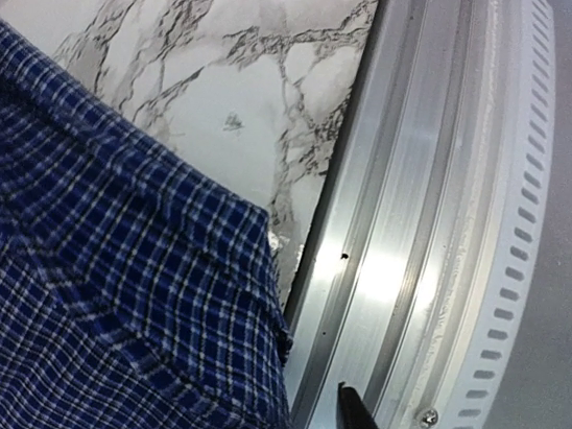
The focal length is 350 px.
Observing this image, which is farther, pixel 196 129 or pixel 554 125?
pixel 554 125

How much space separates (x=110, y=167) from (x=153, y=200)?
1.7 centimetres

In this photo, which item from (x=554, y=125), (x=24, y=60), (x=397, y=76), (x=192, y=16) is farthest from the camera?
(x=554, y=125)

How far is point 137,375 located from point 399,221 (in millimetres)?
107

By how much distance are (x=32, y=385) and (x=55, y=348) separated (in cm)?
1.8

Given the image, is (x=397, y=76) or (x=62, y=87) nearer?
(x=62, y=87)

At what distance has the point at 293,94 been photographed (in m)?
0.118

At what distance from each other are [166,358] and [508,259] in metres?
0.157

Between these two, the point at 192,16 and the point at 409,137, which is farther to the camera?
the point at 409,137

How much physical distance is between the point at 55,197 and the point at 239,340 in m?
0.070

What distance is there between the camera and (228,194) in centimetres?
10.8

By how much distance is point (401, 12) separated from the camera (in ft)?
0.439

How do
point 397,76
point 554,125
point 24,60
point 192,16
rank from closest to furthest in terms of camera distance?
point 24,60, point 192,16, point 397,76, point 554,125

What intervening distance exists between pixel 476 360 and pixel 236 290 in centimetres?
12.4

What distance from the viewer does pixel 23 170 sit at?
88mm

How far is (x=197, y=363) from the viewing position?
0.302 feet

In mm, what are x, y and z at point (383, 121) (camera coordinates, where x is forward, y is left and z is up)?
(130, -38, 36)

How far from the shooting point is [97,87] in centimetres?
10.0

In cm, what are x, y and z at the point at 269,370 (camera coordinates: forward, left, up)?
(10.1, 0.5, -4.8)

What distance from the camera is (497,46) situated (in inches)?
5.97

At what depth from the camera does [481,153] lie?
14.5cm

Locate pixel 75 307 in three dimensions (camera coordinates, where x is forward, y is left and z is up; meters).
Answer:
(0.091, 0.064, -0.028)

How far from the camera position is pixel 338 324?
0.123 m
